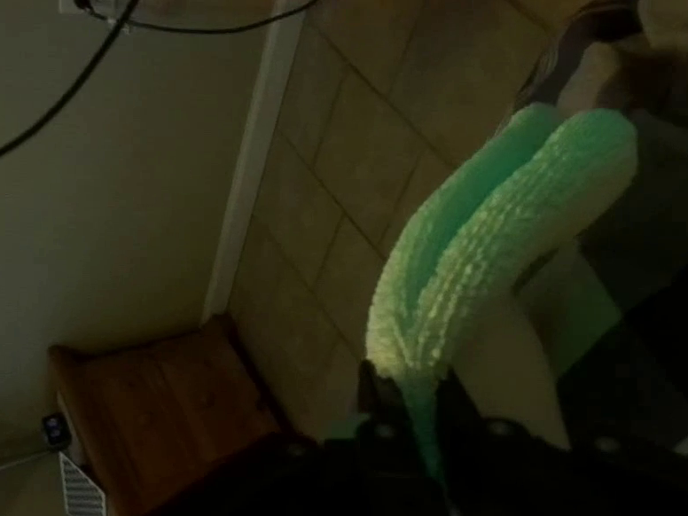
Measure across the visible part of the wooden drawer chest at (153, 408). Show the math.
True size: about 65.4 cm
Edge pixels: (79, 442), (247, 367)
Apparent size = sqrt((247 - 79)^2 + (442 - 367)^2) = 184 px
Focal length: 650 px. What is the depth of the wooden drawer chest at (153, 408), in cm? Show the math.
Distance from the camera = focal length * true size / apparent size = 650 * 65.4 / 184 = 231.0 cm
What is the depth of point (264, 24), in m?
1.69
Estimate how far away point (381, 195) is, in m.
1.60
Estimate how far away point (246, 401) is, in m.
2.35
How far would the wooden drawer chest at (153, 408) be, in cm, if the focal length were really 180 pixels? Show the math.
Distance from the camera = focal length * true size / apparent size = 180 * 65.4 / 184 = 64.0 cm
